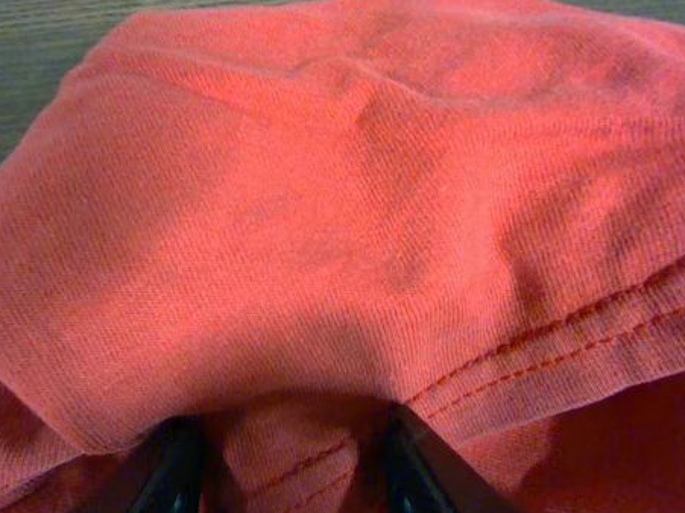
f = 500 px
Between point (529, 371) and point (672, 12), the one closer to the camera is point (529, 371).
Between point (34, 310) and point (488, 448), the one that lies farther from the camera is point (488, 448).
Point (318, 448) lies at roughly 9.2 cm from the camera.
Point (395, 284) appears at a camera distance of 9.4 cm.
The estimated depth of point (620, 252) from the camera is 10.2 cm.
The distance from point (34, 310) to point (488, 448) is 9.0 cm.
